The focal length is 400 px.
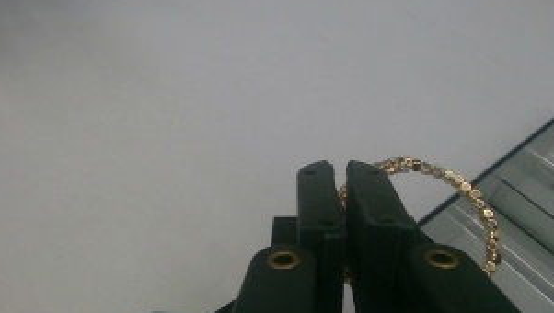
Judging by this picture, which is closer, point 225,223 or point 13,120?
point 225,223

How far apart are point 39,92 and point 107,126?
2.04 inches

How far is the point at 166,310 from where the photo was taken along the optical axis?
15.0 centimetres

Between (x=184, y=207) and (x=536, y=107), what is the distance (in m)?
0.211

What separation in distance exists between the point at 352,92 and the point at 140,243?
0.144m

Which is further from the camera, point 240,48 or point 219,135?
point 240,48

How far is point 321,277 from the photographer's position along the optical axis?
7.1cm

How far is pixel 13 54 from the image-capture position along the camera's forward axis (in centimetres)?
25.7

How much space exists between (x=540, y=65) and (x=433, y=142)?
4.76 inches

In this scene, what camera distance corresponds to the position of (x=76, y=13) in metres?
0.292

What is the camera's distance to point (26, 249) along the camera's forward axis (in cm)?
16.6

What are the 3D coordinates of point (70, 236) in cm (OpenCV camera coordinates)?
(-8.6, 3.4, 17.0)

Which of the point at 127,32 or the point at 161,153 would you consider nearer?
the point at 161,153

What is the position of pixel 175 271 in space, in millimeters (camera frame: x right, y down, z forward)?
(-40, 46, 160)

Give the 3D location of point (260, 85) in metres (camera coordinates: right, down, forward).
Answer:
(-0.010, -0.042, 0.241)

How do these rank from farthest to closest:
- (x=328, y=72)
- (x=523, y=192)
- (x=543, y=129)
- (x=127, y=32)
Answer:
(x=127, y=32) > (x=328, y=72) > (x=523, y=192) > (x=543, y=129)

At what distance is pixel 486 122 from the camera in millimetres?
223

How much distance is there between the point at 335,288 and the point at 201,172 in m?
0.133

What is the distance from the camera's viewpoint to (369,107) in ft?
0.753

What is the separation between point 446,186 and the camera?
19.1 cm

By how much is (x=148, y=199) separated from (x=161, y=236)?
0.071 feet

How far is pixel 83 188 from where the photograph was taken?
0.187 metres

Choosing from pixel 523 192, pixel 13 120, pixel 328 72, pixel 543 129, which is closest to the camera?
pixel 543 129
